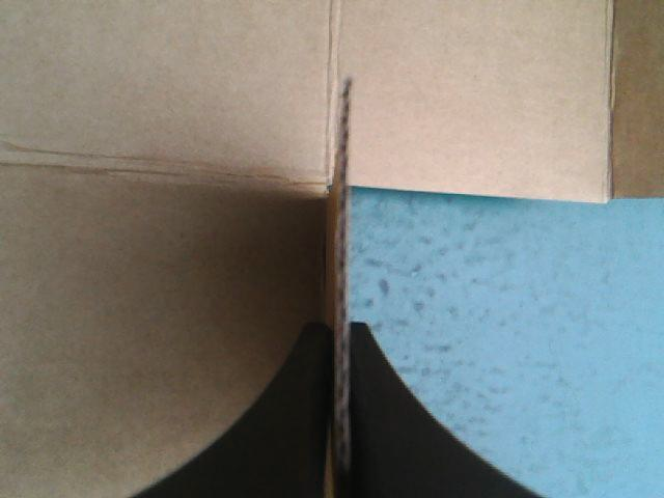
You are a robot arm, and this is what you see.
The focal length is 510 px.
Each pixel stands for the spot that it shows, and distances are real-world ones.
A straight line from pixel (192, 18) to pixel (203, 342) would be 10.2 centimeters long.
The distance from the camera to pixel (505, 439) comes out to 20.3 centimeters.
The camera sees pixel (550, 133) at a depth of 20.3 centimeters.
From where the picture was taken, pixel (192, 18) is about 16.1 centimeters away.
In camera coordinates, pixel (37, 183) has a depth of 14.7 centimeters.
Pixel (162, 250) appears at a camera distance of 15.7 centimeters.
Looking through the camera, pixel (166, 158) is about 15.8 centimeters away.
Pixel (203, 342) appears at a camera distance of 16.1 centimeters.
